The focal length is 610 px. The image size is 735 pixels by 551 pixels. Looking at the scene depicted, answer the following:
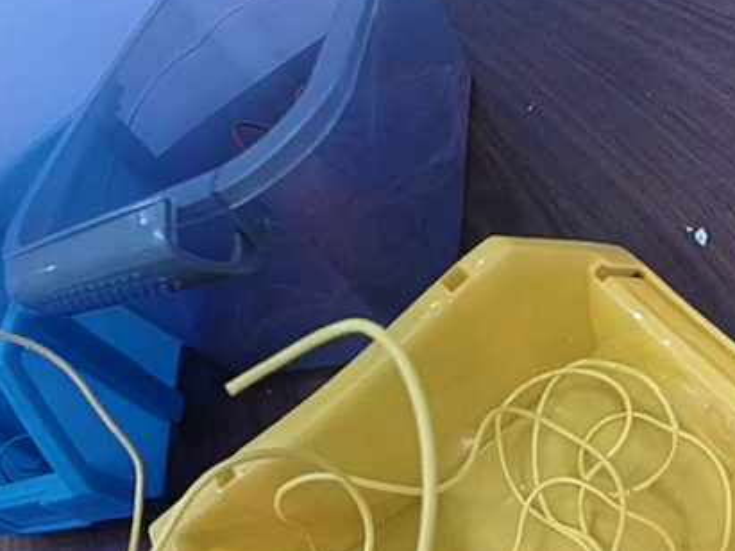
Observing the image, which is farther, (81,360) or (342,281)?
(81,360)

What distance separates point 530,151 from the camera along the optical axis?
294 millimetres

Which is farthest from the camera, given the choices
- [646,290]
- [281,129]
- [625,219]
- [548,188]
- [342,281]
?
[548,188]

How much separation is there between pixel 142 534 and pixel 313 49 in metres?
0.305

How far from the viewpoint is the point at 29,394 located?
221 mm

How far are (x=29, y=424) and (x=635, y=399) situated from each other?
0.235 meters

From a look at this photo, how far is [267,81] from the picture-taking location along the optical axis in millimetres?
386

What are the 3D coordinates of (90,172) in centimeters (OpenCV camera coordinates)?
(-13.1, -4.9, 26.5)

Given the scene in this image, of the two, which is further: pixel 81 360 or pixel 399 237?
pixel 81 360

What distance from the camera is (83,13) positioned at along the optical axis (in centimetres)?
46.5

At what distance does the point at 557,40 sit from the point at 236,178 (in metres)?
0.263

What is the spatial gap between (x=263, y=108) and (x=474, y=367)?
10.35 inches

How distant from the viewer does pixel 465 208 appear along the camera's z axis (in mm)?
293

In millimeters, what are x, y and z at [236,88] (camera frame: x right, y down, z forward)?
(-83, -118, 366)

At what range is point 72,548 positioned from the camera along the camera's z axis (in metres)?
0.296

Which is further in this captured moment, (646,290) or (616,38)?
(616,38)

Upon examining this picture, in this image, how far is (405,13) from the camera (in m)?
0.243

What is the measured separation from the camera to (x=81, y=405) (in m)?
0.246

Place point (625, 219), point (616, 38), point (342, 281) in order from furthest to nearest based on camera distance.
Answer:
1. point (616, 38)
2. point (625, 219)
3. point (342, 281)

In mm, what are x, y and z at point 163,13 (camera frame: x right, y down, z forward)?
(-122, -155, 325)

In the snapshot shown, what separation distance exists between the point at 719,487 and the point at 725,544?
19 millimetres

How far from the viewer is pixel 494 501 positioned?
199mm

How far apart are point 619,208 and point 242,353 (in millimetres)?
177
